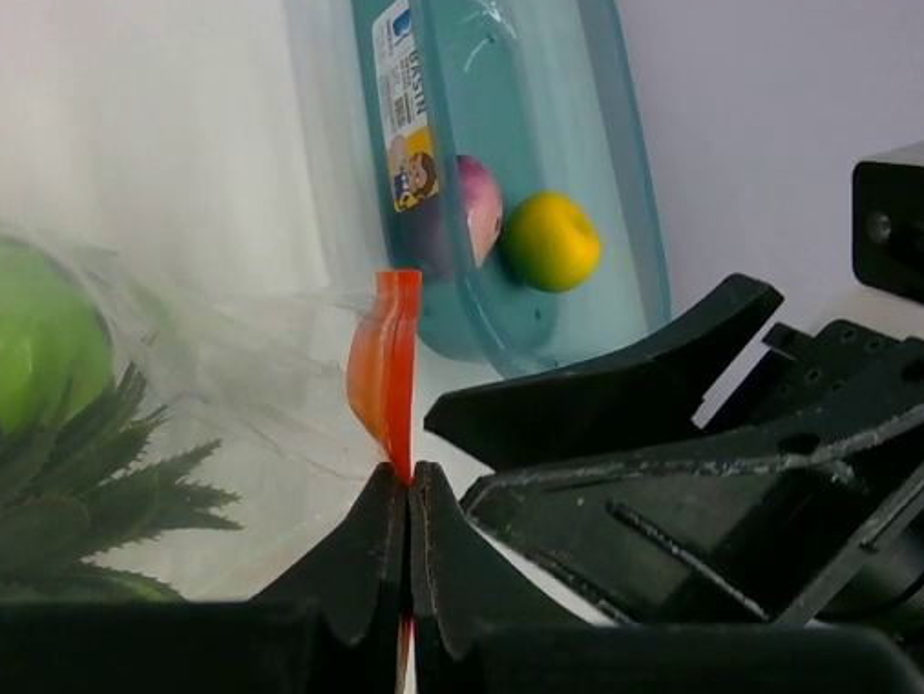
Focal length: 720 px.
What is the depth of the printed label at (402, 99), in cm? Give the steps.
True size ≈ 12.3 cm
Edges: (389, 8), (417, 203)
Apparent size = √((417 - 389)² + (203 - 8)²) = 197 px
Distance = focal length × true size / apparent size = 720 × 12.3 / 197 = 45.0 cm
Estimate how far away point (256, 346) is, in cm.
37.9
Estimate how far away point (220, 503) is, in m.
0.335
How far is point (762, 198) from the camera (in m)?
0.648
